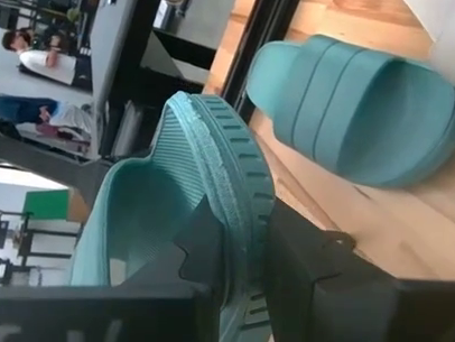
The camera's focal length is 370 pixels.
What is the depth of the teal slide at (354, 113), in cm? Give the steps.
True span: about 9.5 cm
Edges: (338, 174), (372, 50)
Apparent span = sqrt((372 - 338)^2 + (174 - 50)^2) = 129 px
Depth = focal length * true span / apparent span = 370 * 9.5 / 129 = 27.2 cm
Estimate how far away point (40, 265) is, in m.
5.36
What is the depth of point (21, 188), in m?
5.81
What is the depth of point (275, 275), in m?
0.08
